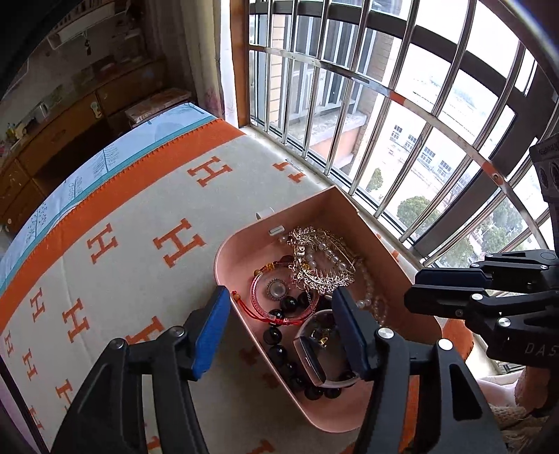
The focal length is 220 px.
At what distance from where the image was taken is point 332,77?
0.475 metres

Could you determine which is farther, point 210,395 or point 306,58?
point 306,58

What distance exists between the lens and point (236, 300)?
0.586 ft

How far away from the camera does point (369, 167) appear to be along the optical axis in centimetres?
58.4

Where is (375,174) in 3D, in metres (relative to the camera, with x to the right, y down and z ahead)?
(0.293, -0.188, 0.582)

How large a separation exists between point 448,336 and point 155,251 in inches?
13.30

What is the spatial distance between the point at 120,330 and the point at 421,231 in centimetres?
72.6

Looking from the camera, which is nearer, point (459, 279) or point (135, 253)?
point (459, 279)

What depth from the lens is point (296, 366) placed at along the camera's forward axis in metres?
0.149

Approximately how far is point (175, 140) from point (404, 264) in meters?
0.377

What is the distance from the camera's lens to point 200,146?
0.959 ft

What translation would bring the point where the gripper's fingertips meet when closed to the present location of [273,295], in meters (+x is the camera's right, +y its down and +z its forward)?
(-0.004, 0.017, 0.053)

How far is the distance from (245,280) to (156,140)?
30.6 cm

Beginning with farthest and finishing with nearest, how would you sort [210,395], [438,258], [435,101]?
[438,258] > [435,101] > [210,395]

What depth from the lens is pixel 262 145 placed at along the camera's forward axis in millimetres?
295

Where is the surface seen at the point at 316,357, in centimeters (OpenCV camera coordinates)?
(2.9, 9.2, 14.4)

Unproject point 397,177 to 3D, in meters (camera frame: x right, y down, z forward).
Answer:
(0.324, -0.160, 0.505)

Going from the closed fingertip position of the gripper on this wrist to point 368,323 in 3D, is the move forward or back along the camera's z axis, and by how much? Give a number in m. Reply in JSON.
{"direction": "back", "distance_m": 0.049}

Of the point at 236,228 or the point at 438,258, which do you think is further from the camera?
the point at 438,258

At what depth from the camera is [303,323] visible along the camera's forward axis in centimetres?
15.8

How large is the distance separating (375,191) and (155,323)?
0.664 meters

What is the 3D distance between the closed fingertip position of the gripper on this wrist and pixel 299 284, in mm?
52

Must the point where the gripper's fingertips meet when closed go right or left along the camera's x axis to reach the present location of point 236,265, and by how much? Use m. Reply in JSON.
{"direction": "left", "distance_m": 0.036}

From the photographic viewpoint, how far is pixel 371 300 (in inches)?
7.16

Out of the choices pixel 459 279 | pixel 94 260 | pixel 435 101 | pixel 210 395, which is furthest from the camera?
pixel 435 101

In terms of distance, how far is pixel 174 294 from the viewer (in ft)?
0.604

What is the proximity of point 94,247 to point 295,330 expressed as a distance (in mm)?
261
